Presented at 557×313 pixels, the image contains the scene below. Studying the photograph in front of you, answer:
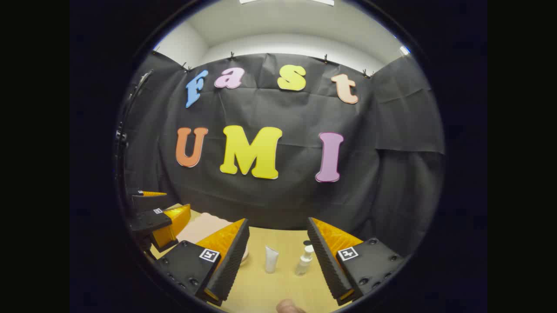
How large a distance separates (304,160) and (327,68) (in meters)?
0.853

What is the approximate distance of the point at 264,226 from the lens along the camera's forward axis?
85.2 cm

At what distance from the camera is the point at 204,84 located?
0.850 m

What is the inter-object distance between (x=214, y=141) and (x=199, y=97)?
0.464m

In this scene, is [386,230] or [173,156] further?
[173,156]

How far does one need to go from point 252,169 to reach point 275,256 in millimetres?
552

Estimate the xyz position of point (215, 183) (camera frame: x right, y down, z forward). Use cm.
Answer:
(-38.2, 10.1, 84.7)

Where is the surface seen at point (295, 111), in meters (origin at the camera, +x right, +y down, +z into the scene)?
(0.123, -0.399, 0.805)

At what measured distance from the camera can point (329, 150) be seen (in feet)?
2.582

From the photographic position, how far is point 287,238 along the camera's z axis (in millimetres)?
751

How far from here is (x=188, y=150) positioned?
0.880 m

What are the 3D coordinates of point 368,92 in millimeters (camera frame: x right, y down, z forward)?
(733, -688, 791)

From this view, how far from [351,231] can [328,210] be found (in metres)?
0.324

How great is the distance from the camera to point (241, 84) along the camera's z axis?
0.821 metres

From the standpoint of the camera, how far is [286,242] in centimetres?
71.3

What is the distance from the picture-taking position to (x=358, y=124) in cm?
80.2

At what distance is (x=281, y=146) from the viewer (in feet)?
2.623

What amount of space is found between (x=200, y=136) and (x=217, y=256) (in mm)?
979

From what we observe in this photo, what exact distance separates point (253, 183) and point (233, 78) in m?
0.868
